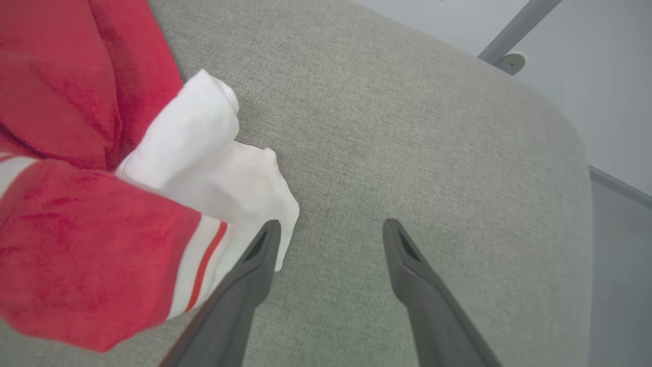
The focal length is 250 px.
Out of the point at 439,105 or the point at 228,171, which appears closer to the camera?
the point at 228,171

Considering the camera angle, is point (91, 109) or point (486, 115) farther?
point (486, 115)

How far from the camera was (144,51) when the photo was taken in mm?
161

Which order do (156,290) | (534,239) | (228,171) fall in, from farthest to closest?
1. (534,239)
2. (228,171)
3. (156,290)

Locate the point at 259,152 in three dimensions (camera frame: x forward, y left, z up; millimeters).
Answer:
(158, 41, 19)

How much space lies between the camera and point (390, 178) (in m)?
0.191

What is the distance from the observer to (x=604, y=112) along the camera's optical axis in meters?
0.499

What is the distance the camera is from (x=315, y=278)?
0.162m

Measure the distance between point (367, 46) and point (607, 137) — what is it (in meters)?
0.705

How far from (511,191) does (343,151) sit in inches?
6.14

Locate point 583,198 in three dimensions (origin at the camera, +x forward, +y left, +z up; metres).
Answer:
(0.247, -0.264, -0.016)

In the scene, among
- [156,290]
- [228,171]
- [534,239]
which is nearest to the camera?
[156,290]

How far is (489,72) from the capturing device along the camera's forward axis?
258 millimetres

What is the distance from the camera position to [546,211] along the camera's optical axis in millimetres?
225

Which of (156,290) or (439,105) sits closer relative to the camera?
(156,290)

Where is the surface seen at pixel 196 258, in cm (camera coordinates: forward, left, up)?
(11.8, 6.0, -3.6)

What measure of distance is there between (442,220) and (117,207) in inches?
7.77

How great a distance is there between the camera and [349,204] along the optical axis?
0.178 meters

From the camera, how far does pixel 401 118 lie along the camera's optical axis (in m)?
0.210

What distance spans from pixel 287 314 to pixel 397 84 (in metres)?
0.199

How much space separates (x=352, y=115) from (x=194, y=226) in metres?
0.138

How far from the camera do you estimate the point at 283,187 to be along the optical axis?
0.524ft

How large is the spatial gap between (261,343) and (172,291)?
6.7 cm
